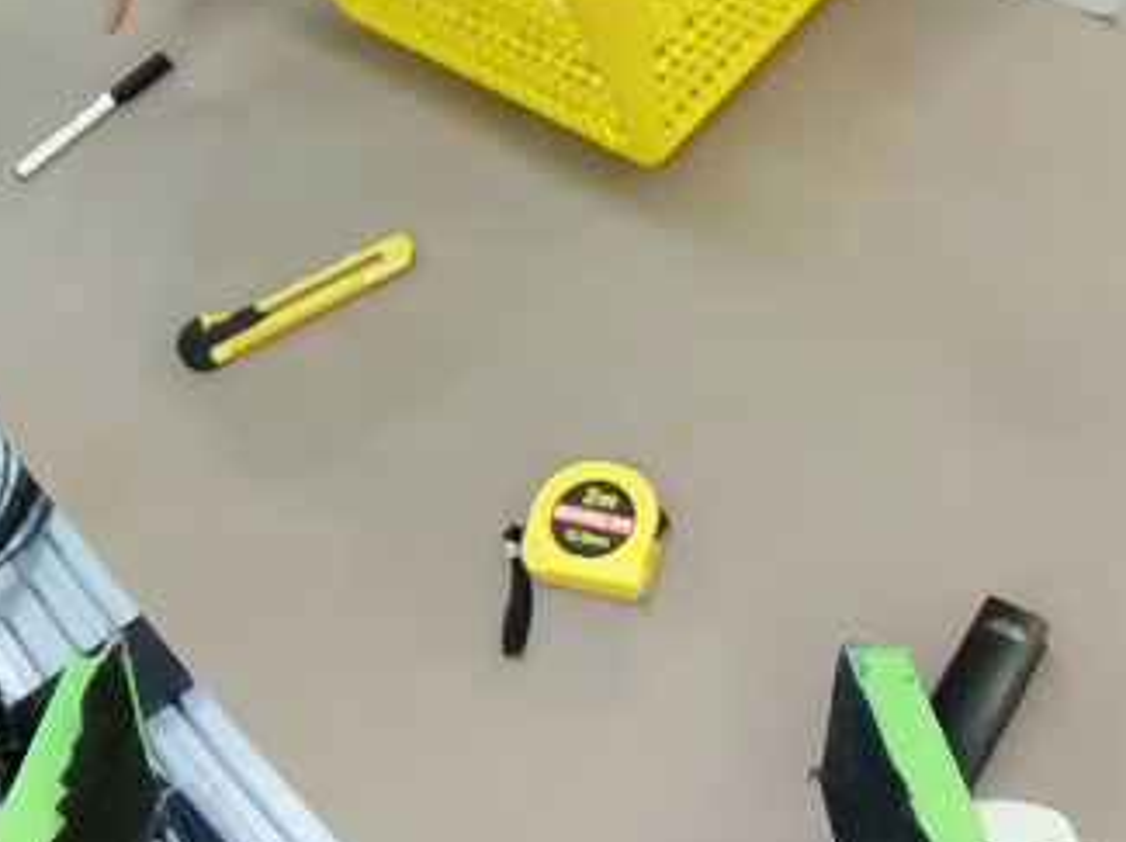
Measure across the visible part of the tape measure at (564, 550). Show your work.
Real span: about 7.4 cm
Edges: (513, 575), (660, 506)
Apparent span = sqrt((660 - 513)^2 + (575 - 506)^2) = 162 px
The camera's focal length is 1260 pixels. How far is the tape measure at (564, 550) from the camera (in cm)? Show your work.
Distance = focal length * real span / apparent span = 1260 * 7.4 / 162 = 57.6 cm
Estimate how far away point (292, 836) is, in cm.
66.3
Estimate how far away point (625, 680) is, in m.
0.521
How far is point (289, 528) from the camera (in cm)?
61.8
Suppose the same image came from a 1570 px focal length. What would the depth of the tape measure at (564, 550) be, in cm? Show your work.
Distance = focal length * real span / apparent span = 1570 * 7.4 / 162 = 71.7 cm
